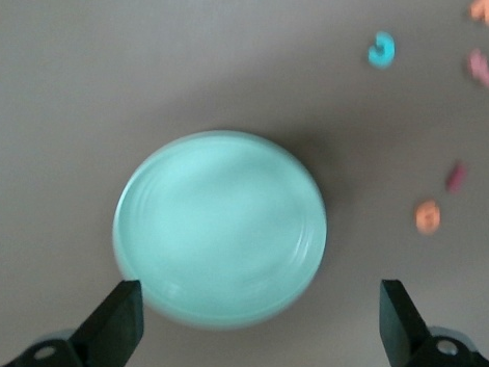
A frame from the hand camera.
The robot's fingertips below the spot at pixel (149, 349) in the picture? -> no
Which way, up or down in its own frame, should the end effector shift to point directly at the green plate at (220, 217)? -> down
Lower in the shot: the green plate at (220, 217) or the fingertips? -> the fingertips
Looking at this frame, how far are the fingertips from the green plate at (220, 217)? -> 236 mm
